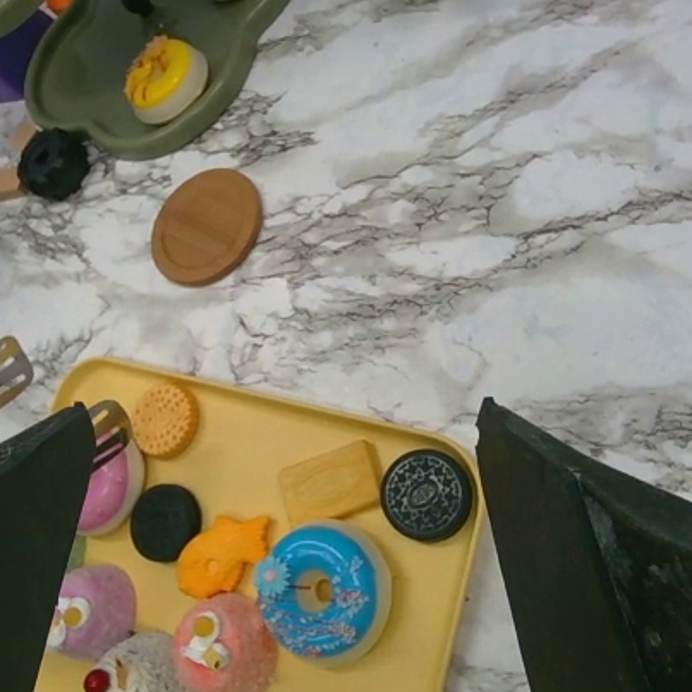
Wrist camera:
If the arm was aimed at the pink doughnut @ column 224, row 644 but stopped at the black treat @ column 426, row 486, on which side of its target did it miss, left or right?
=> right
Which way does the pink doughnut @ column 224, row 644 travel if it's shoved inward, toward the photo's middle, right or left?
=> right
